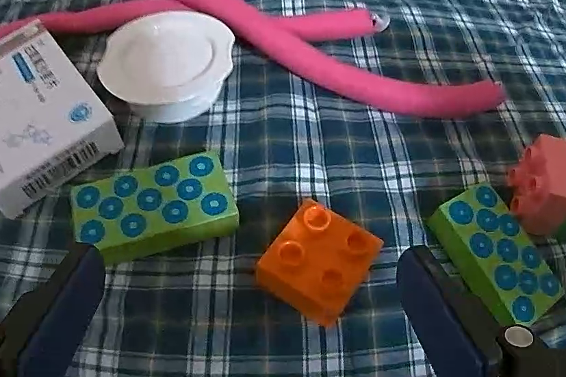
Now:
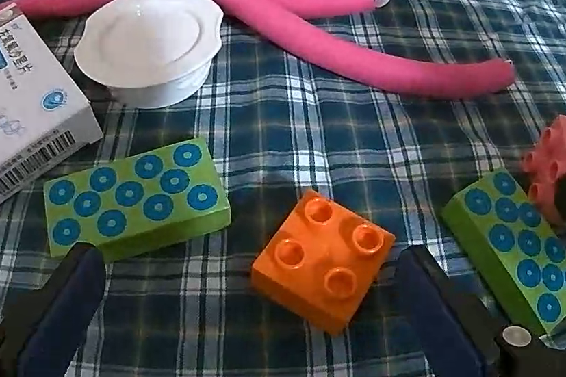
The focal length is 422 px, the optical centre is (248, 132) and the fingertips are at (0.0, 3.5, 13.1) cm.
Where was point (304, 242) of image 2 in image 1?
[303, 245]
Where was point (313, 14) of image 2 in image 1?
[317, 38]
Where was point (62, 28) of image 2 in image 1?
[83, 44]
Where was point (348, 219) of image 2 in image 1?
[342, 226]
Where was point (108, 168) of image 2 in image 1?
[130, 176]
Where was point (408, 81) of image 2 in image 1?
[403, 101]
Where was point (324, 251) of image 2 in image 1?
[320, 253]
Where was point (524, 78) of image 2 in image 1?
[514, 98]
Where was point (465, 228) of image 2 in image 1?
[448, 236]
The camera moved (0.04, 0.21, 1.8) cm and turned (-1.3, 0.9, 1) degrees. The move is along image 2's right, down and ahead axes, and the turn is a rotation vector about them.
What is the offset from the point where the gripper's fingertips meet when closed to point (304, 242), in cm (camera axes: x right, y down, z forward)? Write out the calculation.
Same point in image 1: (303, 245)
Lens distortion: small
With the camera's turn undone = (303, 245) rotated by (1.3, -0.9, -1) degrees = (298, 234)
Shift in y = 234 - 242 = -8 px, too small to triangulate
Depth by eye: about 11.7 cm
Right of the camera = (x - centre x) * depth / focal length = (304 - 248) * 11.7 / 422 = 1.6 cm
Down from the camera = (y - centre y) * depth / focal length = (242 - 132) * 11.7 / 422 = 3.0 cm
From the fingertips = (right, down, depth) - fingertips = (1.6, 3.0, 11.7) - (0.0, 3.5, 13.1) = (1.6, -0.5, -1.4) cm
Is that point where the fingertips would close? yes
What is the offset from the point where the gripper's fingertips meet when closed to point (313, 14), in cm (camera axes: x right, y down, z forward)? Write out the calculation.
Same point in image 1: (317, 38)
Lens distortion: too large to triangulate
Depth by eye: about 19.2 cm
Right of the camera = (x - centre x) * depth / focal length = (313 - 248) * 19.2 / 422 = 3.0 cm
Down from the camera = (y - centre y) * depth / focal length = (14 - 132) * 19.2 / 422 = -5.4 cm
From the fingertips = (right, down, depth) - fingertips = (3.0, -5.4, 19.2) - (0.0, 3.5, 13.1) = (3.0, -8.9, 6.1) cm
Is that point where the fingertips would close? no
